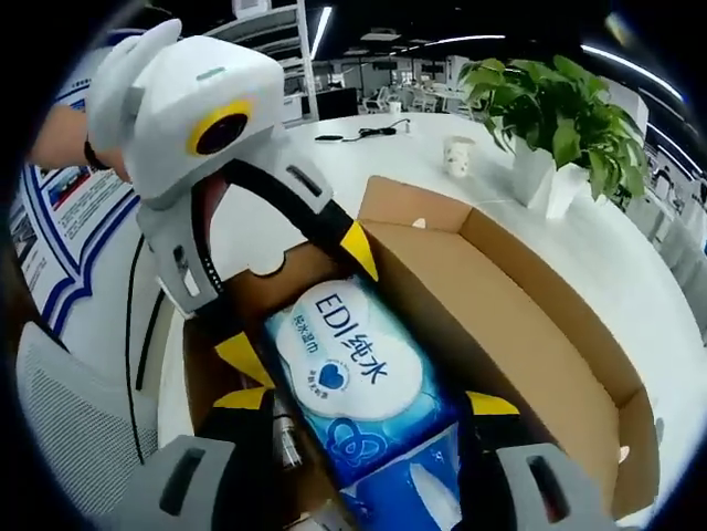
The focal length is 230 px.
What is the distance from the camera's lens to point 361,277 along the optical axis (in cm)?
18.2

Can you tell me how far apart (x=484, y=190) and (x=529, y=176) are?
0.332 ft

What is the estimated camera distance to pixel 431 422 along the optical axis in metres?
0.11

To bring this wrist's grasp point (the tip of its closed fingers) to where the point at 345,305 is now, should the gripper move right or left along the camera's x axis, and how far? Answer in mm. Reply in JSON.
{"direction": "left", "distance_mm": 25}

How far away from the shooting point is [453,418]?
0.12 metres

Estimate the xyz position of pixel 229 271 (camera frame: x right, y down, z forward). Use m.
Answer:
(-0.187, -0.019, 0.283)

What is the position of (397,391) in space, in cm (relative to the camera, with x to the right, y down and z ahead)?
(1.8, 5.8, 11.7)

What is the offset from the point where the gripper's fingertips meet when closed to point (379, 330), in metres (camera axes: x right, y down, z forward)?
(-0.002, -0.027, 0.017)

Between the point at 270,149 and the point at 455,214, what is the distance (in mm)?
205

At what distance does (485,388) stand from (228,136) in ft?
0.54

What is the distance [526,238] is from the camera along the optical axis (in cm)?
29.0

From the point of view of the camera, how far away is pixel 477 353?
106 mm

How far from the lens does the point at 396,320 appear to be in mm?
155

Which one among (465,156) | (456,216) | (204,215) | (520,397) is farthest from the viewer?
(465,156)

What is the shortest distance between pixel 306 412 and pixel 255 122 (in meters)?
0.15

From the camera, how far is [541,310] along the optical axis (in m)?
0.19

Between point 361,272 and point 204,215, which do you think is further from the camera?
point 361,272

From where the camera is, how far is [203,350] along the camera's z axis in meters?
0.13

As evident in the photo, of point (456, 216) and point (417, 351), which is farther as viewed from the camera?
point (456, 216)

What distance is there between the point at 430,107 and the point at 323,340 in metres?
5.21

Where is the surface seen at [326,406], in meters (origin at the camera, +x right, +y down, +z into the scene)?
(-0.021, 0.066, 0.114)

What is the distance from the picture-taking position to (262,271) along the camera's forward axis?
0.28 meters

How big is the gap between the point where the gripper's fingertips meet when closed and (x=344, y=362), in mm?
26

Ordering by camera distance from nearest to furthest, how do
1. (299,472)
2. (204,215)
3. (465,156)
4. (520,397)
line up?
(520,397)
(204,215)
(299,472)
(465,156)

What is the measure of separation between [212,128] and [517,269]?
10.61 inches

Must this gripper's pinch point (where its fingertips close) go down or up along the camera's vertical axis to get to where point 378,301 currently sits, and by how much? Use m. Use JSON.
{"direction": "up", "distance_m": 0.044}

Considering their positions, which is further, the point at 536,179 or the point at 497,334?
the point at 536,179
